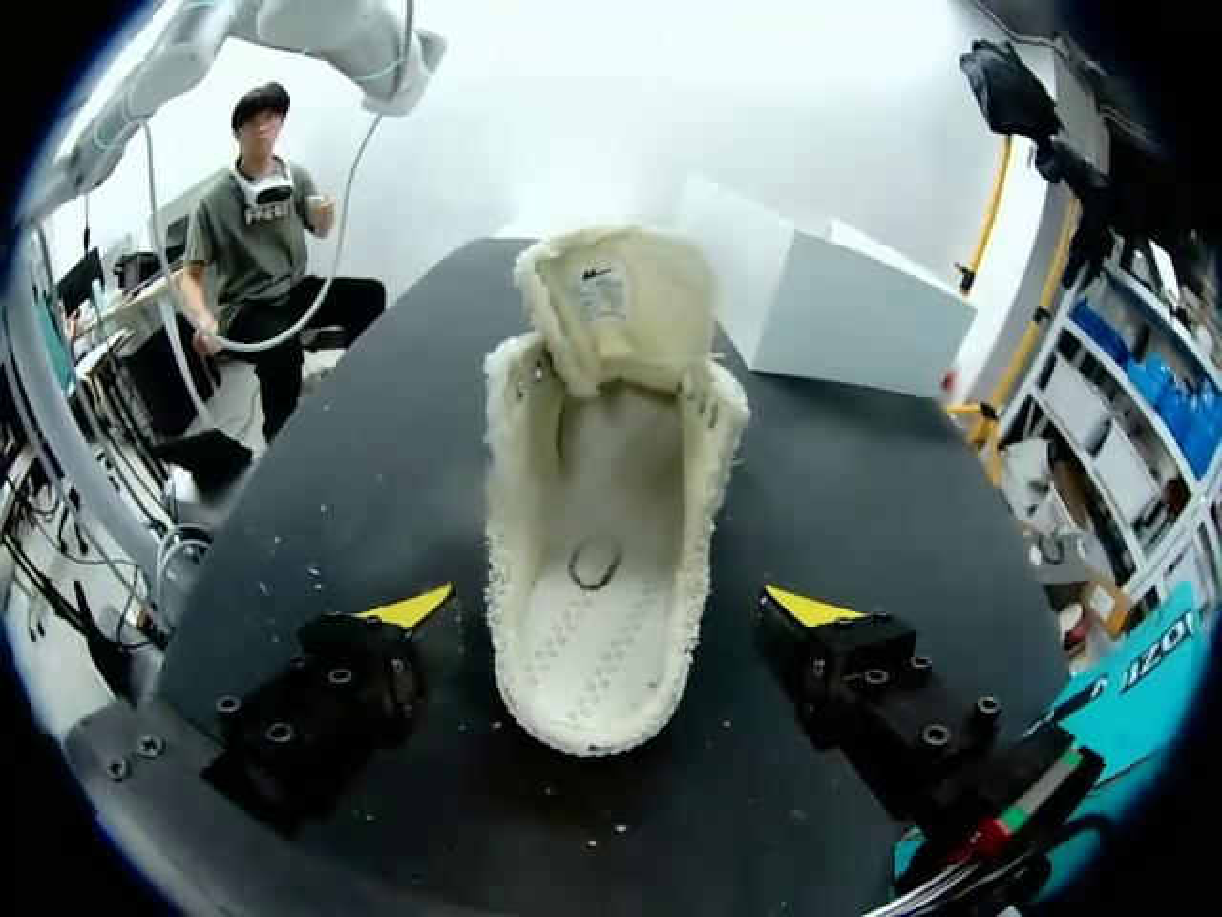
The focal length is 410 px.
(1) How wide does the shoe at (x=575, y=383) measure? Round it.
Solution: 8 centimeters
